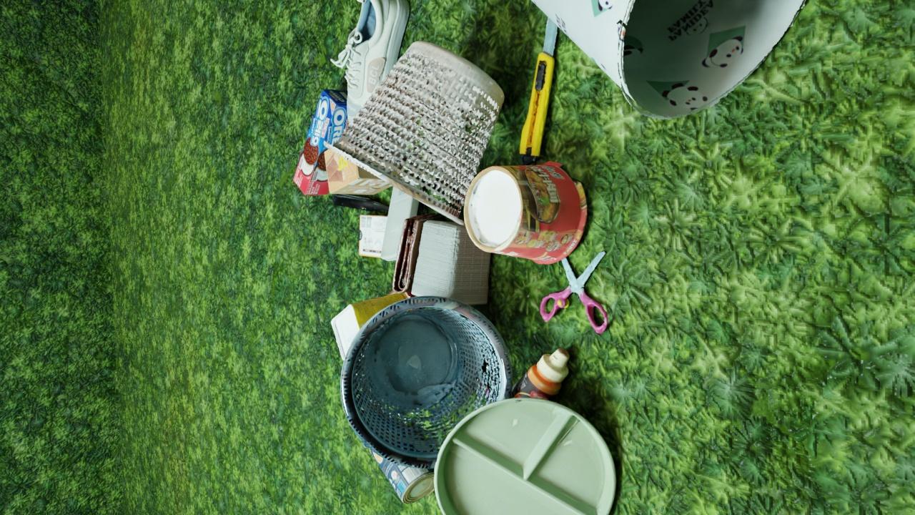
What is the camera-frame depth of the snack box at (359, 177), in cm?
114.0
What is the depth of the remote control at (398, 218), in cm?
107.7
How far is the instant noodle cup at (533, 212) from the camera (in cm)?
85.6
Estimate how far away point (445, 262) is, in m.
0.936
